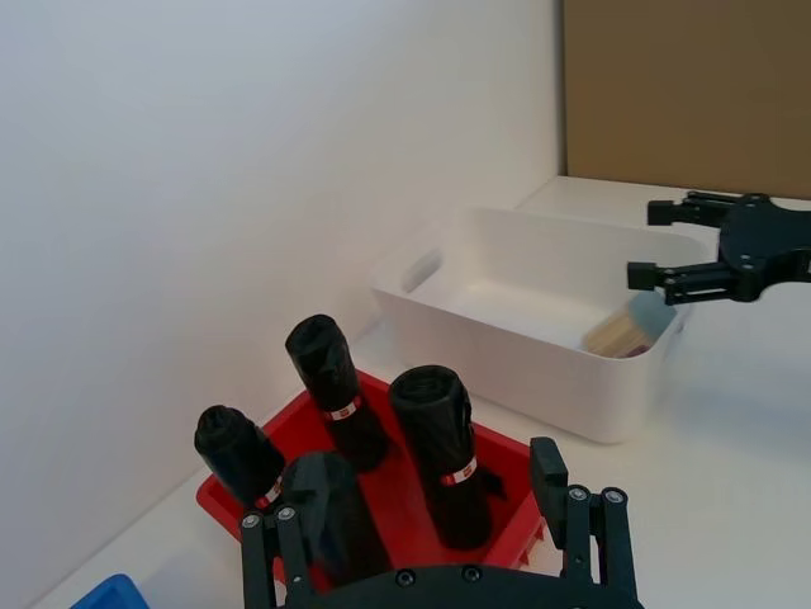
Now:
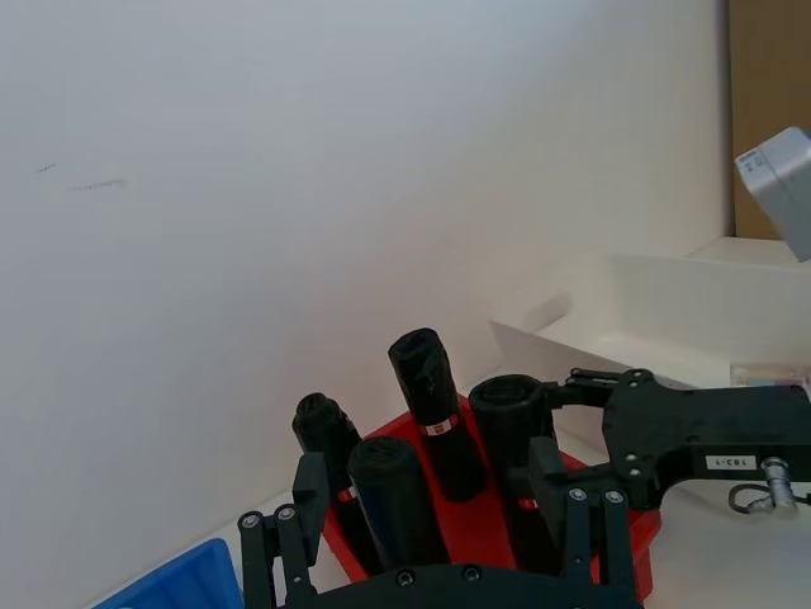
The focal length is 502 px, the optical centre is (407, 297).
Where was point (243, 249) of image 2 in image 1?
[86, 240]
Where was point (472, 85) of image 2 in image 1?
[332, 32]
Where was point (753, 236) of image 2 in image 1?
[584, 176]
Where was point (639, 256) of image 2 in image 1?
[502, 211]
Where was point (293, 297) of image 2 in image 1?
[156, 288]
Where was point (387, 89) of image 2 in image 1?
[239, 37]
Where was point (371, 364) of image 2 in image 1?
[252, 344]
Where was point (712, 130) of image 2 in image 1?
[549, 75]
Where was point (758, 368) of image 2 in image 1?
[602, 307]
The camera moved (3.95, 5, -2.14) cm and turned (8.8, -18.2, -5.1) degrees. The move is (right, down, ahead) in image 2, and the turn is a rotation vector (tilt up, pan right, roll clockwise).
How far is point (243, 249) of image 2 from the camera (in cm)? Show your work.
Same point in image 1: (86, 240)
Lens distortion: small
Without the rotation = (86, 240) rotated by (-8.8, 18.2, 5.1) degrees = (282, 302)
Shift in y = 302 - 249 = 53 px
Pixels from centre = 302 - 297 = 5 px
Depth = (focal length * move down - pixels from centre * move ahead) / shift = (502 * 5 - 5 * (-2.14)) / 53 = (2510 - (-10.7)) / 53 = 2520.7 / 53 = 47.6 cm
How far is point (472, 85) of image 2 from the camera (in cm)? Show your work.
Same point in image 1: (332, 32)
Lens distortion: small
Without the rotation = (332, 32) rotated by (-8.8, 18.2, 5.1) degrees = (512, 124)
Shift in x = 512 - 472 = 40 px
Pixels from centre = 512 - 407 = 105 px
Depth = (focal length * move right - pixels from centre * move ahead) / shift = (502 * 3.95 - 105 * (-2.14)) / 40 = (1982.9 - (-224.7)) / 40 = 2207.6 / 40 = 55.2 cm
